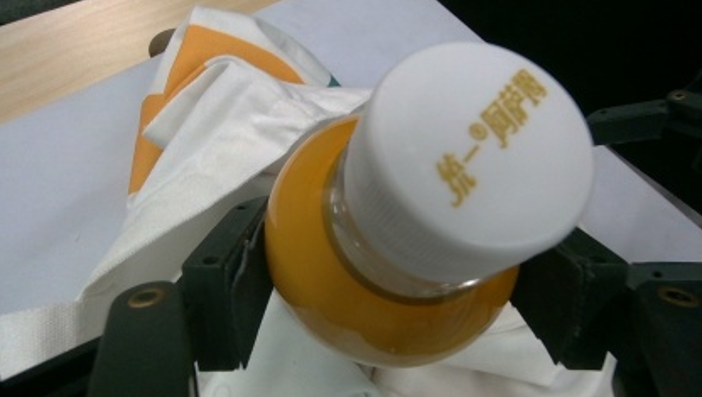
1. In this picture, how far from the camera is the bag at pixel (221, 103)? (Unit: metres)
Roughly 0.167 m.
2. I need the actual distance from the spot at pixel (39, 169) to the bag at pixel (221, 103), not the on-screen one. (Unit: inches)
Roughly 5.9 in.
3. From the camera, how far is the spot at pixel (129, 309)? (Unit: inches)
2.4 in, roughly.
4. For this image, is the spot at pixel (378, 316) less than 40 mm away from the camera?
No.
